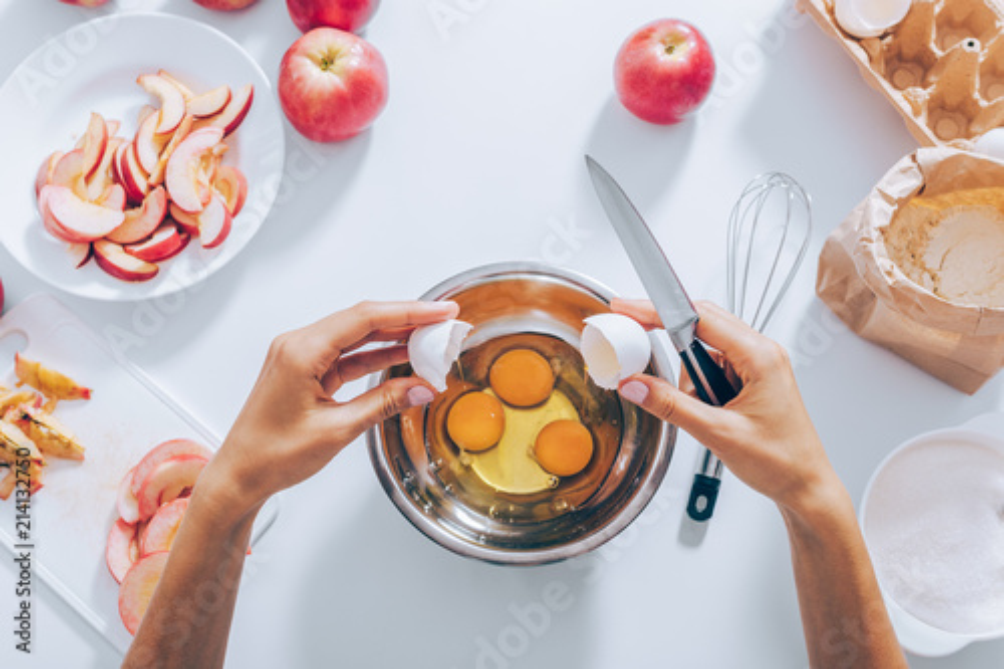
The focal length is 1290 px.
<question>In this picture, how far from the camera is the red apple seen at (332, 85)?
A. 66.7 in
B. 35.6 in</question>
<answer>B. 35.6 in</answer>
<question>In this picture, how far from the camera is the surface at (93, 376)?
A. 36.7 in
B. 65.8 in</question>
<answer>A. 36.7 in</answer>
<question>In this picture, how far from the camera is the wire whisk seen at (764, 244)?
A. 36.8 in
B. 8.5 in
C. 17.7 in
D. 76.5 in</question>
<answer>A. 36.8 in</answer>
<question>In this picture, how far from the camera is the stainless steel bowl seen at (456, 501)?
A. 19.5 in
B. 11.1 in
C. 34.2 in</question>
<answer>C. 34.2 in</answer>
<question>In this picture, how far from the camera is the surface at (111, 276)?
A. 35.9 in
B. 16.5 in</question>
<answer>A. 35.9 in</answer>
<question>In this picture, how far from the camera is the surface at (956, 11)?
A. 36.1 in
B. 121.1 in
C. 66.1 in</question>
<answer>A. 36.1 in</answer>
